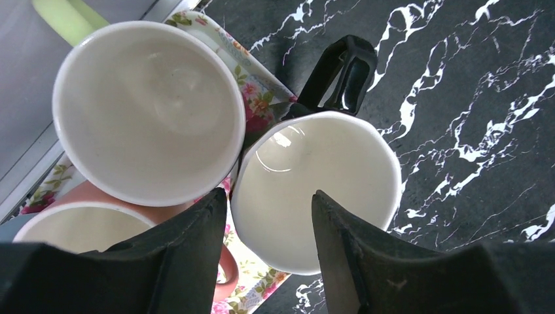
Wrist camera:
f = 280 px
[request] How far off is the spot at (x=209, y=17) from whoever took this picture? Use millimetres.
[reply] Roughly 193 mm.
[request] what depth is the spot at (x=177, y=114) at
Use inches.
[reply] The camera is 8.3 in from the spot at (x=177, y=114).
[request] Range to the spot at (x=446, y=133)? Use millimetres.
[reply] Close to 262 mm.
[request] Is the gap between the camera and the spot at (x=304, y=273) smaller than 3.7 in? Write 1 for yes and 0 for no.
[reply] 0
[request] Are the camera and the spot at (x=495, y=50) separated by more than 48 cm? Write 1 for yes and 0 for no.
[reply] 0
